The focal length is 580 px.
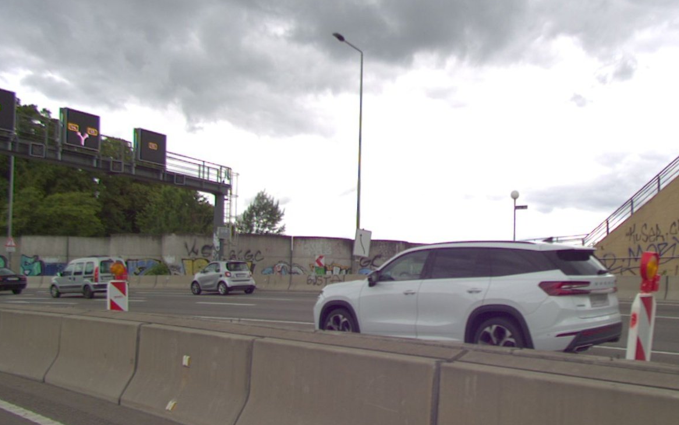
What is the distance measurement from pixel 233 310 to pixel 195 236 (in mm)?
25625

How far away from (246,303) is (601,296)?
59.0 ft

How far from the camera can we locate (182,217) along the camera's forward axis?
171ft

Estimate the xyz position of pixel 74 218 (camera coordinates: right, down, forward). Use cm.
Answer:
(-2042, 62, 4872)

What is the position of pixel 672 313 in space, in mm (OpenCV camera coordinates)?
(3304, 963, 5335)

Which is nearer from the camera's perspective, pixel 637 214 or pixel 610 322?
pixel 610 322

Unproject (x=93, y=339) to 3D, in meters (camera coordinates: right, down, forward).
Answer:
(-2.81, 1.45, 7.09)

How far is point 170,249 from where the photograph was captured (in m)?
42.6

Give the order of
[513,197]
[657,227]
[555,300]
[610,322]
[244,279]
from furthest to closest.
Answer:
[513,197], [244,279], [657,227], [555,300], [610,322]

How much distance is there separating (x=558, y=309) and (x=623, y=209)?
18938 mm

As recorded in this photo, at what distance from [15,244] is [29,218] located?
310 inches

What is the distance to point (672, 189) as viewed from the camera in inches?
794

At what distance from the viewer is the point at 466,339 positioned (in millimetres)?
6954

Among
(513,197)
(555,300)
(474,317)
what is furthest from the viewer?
(513,197)

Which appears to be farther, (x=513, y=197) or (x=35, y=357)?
(x=513, y=197)

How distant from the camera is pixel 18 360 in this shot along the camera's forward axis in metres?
8.29

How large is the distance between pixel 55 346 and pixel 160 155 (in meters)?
23.3

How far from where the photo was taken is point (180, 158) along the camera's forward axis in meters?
31.5

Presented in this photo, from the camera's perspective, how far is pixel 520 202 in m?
29.1

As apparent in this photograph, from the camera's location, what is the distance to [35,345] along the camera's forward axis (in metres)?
8.22

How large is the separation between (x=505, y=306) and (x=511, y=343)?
1.40ft

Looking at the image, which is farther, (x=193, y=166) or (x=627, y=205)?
(x=193, y=166)

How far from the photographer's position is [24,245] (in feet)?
161
